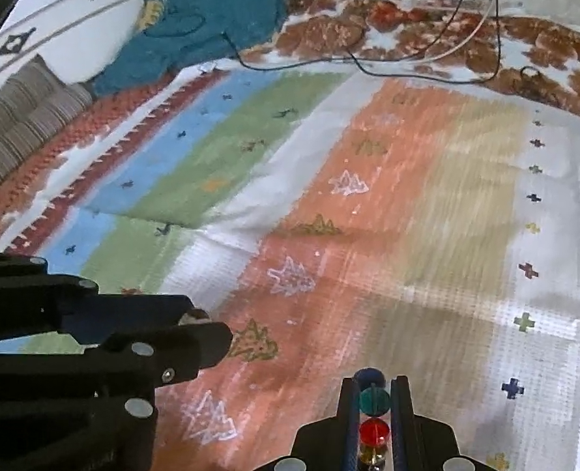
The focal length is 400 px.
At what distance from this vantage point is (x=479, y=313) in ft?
0.90

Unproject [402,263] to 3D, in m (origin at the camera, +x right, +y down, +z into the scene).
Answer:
(0.093, 0.023, 0.323)

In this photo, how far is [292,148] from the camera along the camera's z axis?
0.47m

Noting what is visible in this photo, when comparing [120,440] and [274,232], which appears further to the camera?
[274,232]

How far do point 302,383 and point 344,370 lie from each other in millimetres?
31

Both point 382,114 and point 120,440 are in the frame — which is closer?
point 120,440

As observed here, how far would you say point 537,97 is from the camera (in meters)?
0.53

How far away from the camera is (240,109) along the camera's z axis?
576 mm

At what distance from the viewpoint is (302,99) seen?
56.8cm

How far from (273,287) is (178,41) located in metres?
0.69

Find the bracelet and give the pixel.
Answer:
[373,399]

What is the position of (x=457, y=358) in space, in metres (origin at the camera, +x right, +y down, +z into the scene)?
(0.116, 0.086, 0.254)

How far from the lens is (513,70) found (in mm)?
587

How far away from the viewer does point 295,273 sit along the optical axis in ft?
1.10

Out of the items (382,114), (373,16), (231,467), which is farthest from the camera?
(373,16)

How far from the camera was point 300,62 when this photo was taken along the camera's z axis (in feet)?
2.26

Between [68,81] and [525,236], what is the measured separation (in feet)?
3.29

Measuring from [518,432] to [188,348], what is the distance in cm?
21.3
